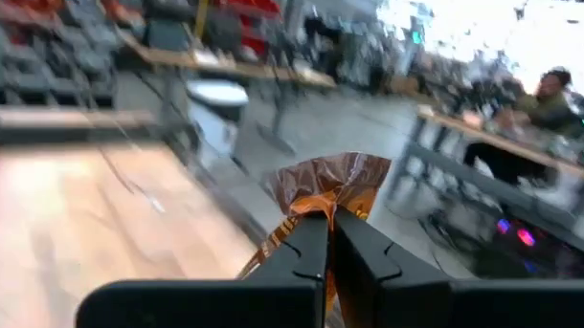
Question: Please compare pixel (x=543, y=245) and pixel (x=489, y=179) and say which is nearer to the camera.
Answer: Pixel (x=543, y=245)

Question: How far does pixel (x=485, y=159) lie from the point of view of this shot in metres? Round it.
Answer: About 2.3 m

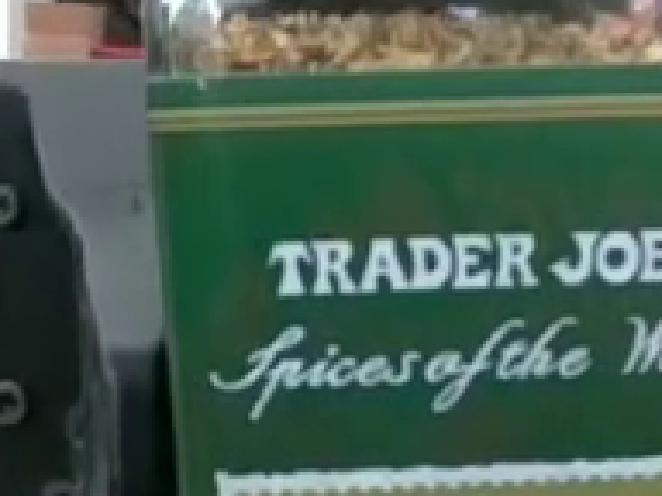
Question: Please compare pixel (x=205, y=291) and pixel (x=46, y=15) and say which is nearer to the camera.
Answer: Pixel (x=205, y=291)

